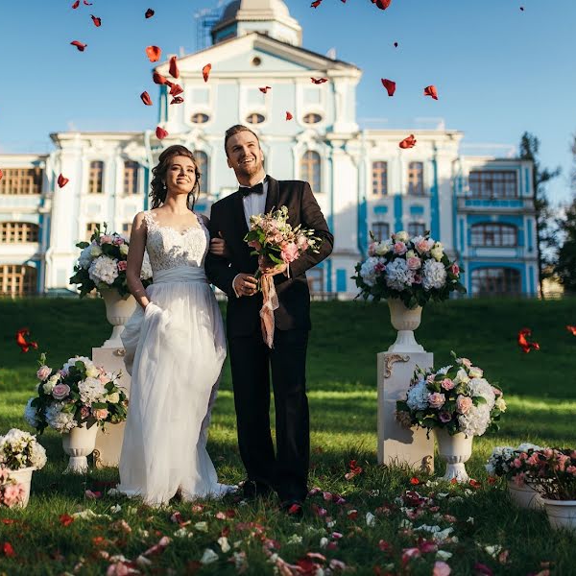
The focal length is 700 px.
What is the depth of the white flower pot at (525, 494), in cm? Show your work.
Edges: (509, 498), (542, 498)
Real size ≈ 19.9 cm
Size in pixels = 542 - 509 = 33 px
Depth = focal length * real size / size in pixels = 700 * 19.9 / 33 = 422.1 cm
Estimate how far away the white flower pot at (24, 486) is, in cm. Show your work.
Edges: (16, 469), (24, 508)
Real size ≈ 24.0 cm
Size in pixels = sqrt((24 - 16)^2 + (508 - 469)^2) = 40 px
Depth = focal length * real size / size in pixels = 700 * 24.0 / 40 = 420.0 cm
